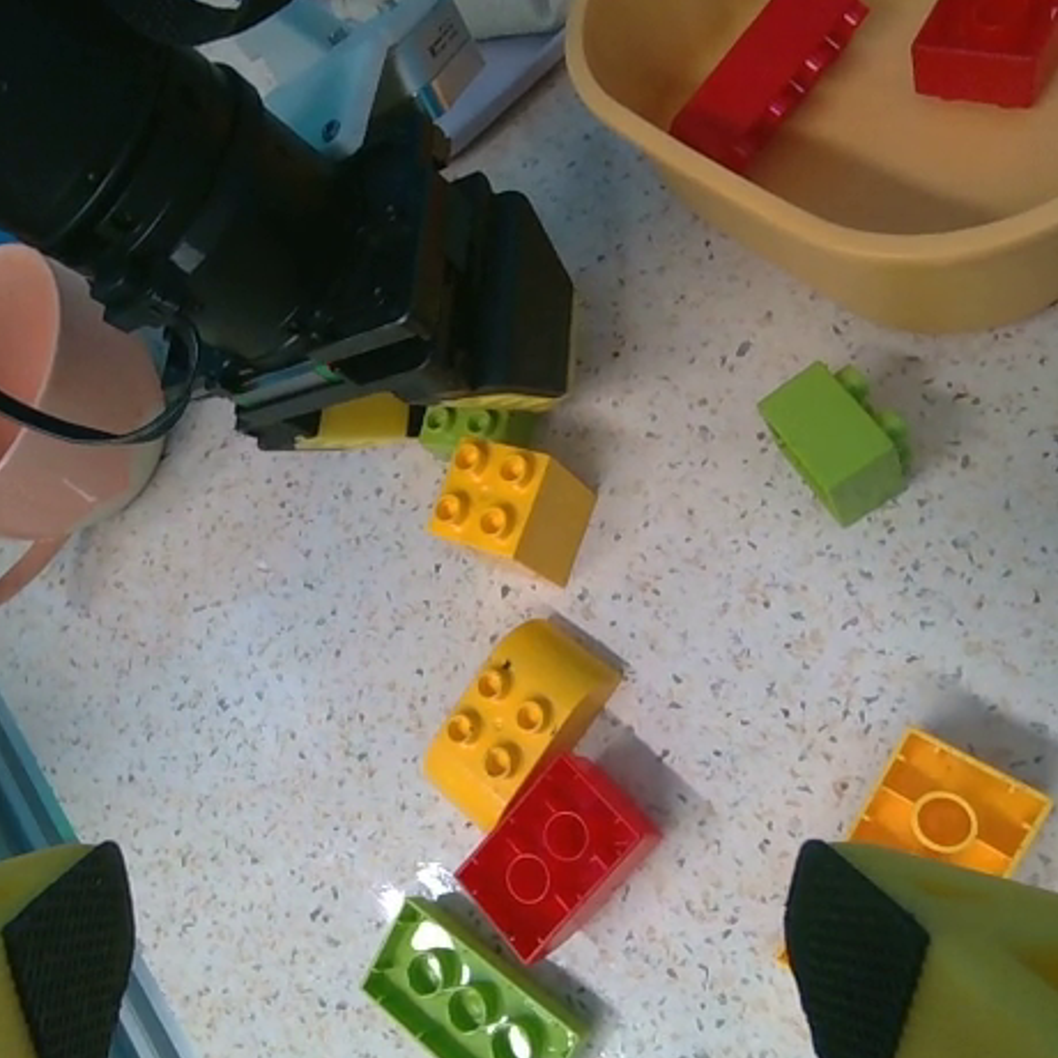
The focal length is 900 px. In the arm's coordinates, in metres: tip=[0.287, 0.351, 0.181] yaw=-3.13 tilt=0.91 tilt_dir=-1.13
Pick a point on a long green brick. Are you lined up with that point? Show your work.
Long green brick: pixel (470, 1001)
Spot straight below the gripper: (769, 875)
Error right in the image ≈ -0.086 m
Error up in the image ≈ -0.034 m
Image right, in the arm's axes = (cos(yaw), sin(yaw)) = (cos(-3.13), sin(-3.13)) = (-1.000, -0.012)
Image up, in the arm's axes = (-sin(yaw), cos(yaw)) = (0.012, -1.000)
Move = error right × image right + error up × image up = -0.086 × (-1.000, -0.012) + (-0.034) × (0.012, -1.000) = (0.086, 0.035) m
Goal = tip + move = (0.287, 0.351) + (0.086, 0.035) = (0.373, 0.386) m
Length of the move = √(0.086² + 0.035²) = 0.093 m
Lined up (within 0.02 m)? 0.093 ≥ 0.02, so no
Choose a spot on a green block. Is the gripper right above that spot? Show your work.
Green block: pixel (833, 438)
Spot straight below the gripper: (769, 875)
Error right in the image ≈ 0.034 m
Error up in the image ≈ 0.102 m
Image right, in the arm's axes = (cos(yaw), sin(yaw)) = (cos(-3.13), sin(-3.13)) = (-1.000, -0.012)
Image up, in the arm's axes = (-sin(yaw), cos(yaw)) = (0.012, -1.000)
Move = error right × image right + error up × image up = 0.034 × (-1.000, -0.012) + 0.102 × (0.012, -1.000) = (-0.033, -0.102) m
Goal = tip + move = (0.287, 0.351) + (-0.033, -0.102) = (0.254, 0.249) m
Length of the move = √((-0.033)² + (-0.102)²) = 0.107 m
Lined up (within 0.02 m)? 0.107 ≥ 0.02, so no
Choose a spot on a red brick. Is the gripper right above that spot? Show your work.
Red brick: pixel (557, 852)
Spot straight below the gripper: (769, 875)
Error right in the image ≈ -0.051 m
Error up in the image ≈ 0.007 m
Image right, in the arm's axes = (cos(yaw), sin(yaw)) = (cos(-3.13), sin(-3.13)) = (-1.000, -0.012)
Image up, in the arm's axes = (-sin(yaw), cos(yaw)) = (0.012, -1.000)
Move = error right × image right + error up × image up = -0.051 × (-1.000, -0.012) + 0.007 × (0.012, -1.000) = (0.051, -0.006) m
Goal = tip + move = (0.287, 0.351) + (0.051, -0.006) = (0.338, 0.345) m
Length of the move = √(0.051² + (-0.006)²) = 0.051 m
Lined up (within 0.02 m)? 0.051 ≥ 0.02, so no
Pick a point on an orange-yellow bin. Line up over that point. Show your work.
Orange-yellow bin: pixel (810, 224)
Spot straight below the gripper: (769, 875)
Error right in the image ≈ 0.040 m
Error up in the image ≈ 0.139 m
Image right, in the arm's axes = (cos(yaw), sin(yaw)) = (cos(-3.13), sin(-3.13)) = (-1.000, -0.012)
Image up, in the arm's axes = (-sin(yaw), cos(yaw)) = (0.012, -1.000)
Move = error right × image right + error up × image up = 0.040 × (-1.000, -0.012) + 0.139 × (0.012, -1.000) = (-0.038, -0.139) m
Goal = tip + move = (0.287, 0.351) + (-0.038, -0.139) = (0.249, 0.212) m
Length of the move = √((-0.038)² + (-0.139)²) = 0.144 m
Lined up already (within 0.02 m)? 0.144 ≥ 0.02, so no
